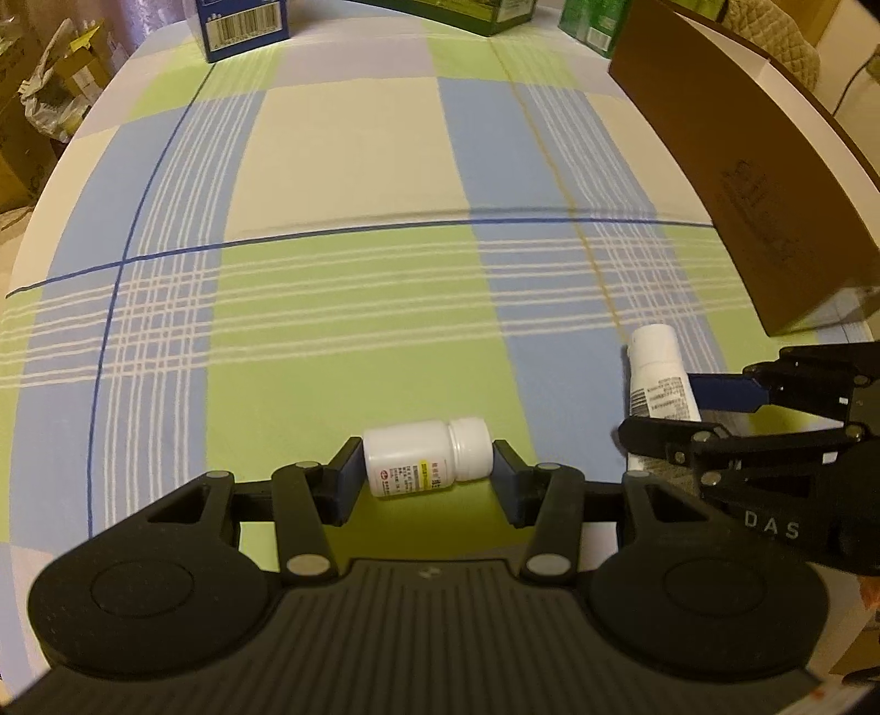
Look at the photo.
(1) Is the white tube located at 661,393 less or more of a hazard to an arm working on the right side of the view than to one on the left?
Solution: More.
(2) If the white tube is struck on the side facing away from the white bottle located at 411,457, which way does it get knocked from the camera's view, right or left?
Solution: Left.
